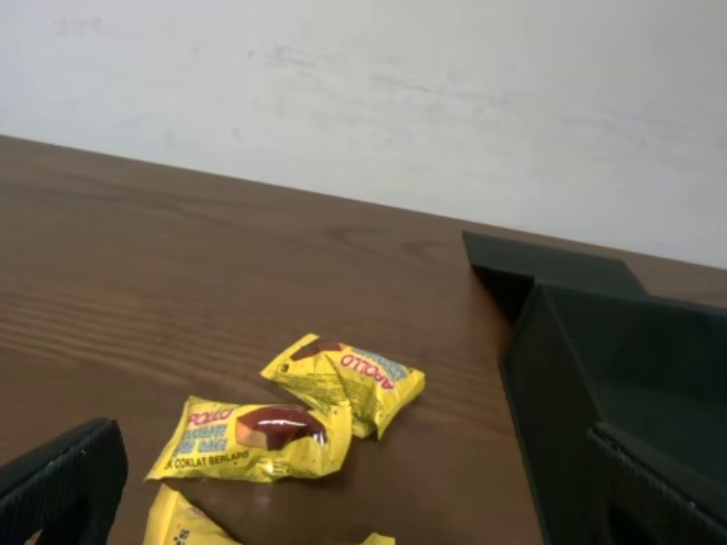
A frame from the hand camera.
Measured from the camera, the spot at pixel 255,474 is 10.4 in away.
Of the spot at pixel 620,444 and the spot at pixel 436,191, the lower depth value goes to the spot at pixel 620,444.
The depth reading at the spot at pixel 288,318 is 15.5 in.
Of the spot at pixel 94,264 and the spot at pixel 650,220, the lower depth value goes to the spot at pixel 94,264.
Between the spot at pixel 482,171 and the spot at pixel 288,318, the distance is 13.2 in.
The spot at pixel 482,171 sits 23.9 in from the camera.
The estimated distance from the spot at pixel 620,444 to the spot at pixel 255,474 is 8.7 in.
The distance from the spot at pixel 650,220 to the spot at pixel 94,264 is 25.0 in.
